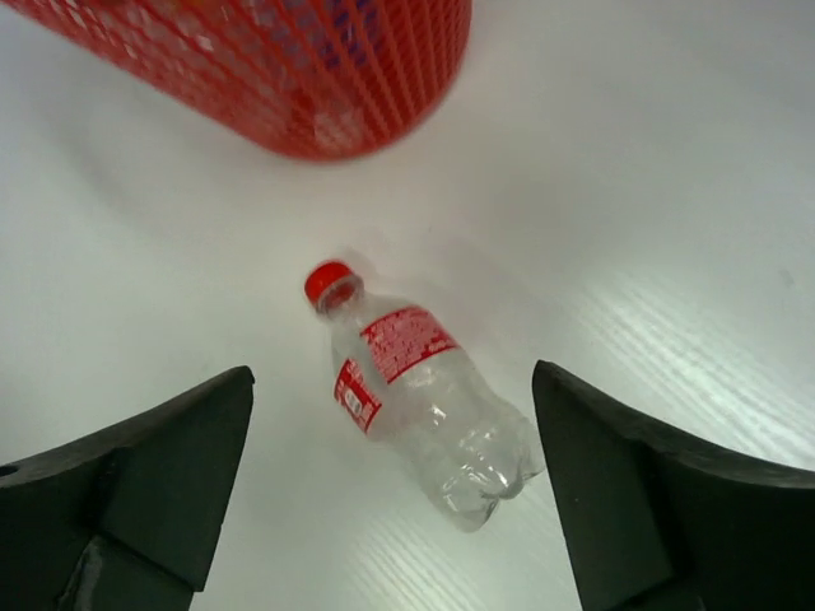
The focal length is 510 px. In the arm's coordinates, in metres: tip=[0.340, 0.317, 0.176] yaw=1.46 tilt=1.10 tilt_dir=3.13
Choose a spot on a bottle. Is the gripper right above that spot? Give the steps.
Bottle: at (411, 388)
Where the gripper would land: (439, 390)
Error right in the picture ≈ -0.013 m
Error up in the picture ≈ 0.001 m
Picture right, in the arm's axes = (cos(yaw), sin(yaw)) = (cos(1.46), sin(1.46)) = (0.111, 0.994)
Picture up, in the arm's axes = (-sin(yaw), cos(yaw)) = (-0.994, 0.111)
Move = error right * picture right + error up * picture up = -0.013 * (0.111, 0.994) + 0.001 * (-0.994, 0.111) = (-0.002, -0.013) m
New position = tip + move = (0.340, 0.317) + (-0.002, -0.013) = (0.338, 0.304) m
Length of the move = sqrt((-0.002)^2 + (-0.013)^2) = 0.013 m
Lined up (within 0.02 m)? 0.013 < 0.02, so yes
